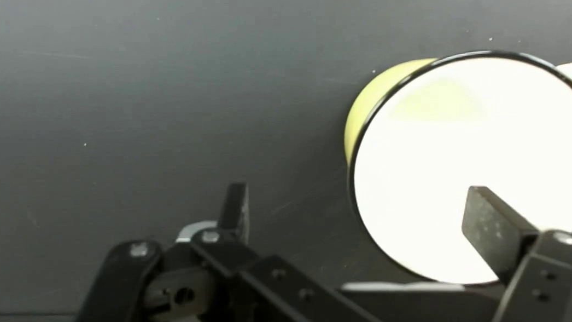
Is the camera more than 20cm away from the surface at <325, 147>? Yes or no? yes
Is the camera more than 47cm away from the surface at <135, 195>? Yes or no? no
Is the camera more than 52cm away from the surface at <93, 110>? Yes or no? no
